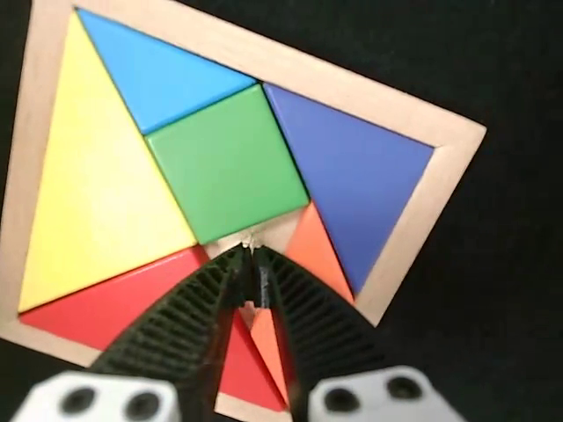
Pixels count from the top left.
For this image, determine the depth of the yellow large triangle at (x=97, y=193). In mm, please.

Roughly 125mm

For this image, determine the depth of the blue triangle at (x=158, y=74). In mm, please.

Roughly 110mm

For this image, determine the depth of the green square at (x=225, y=167). In mm, please.

Roughly 117mm

For this image, determine the depth of pixel (x=347, y=97). In mm, please.

Roughly 110mm

For this image, determine the depth of pixel (x=484, y=335). In mm, please.

Roughly 136mm

For this image, determine the depth of the orange small triangle at (x=314, y=251). In mm, please.

Roughly 126mm

how about the indigo parallelogram at (x=360, y=176), is it farther than 200mm from the camera
Yes or no?

No

closer to camera: the square wooden tray at (x=453, y=141) or the red large triangle at (x=114, y=303)?

The square wooden tray

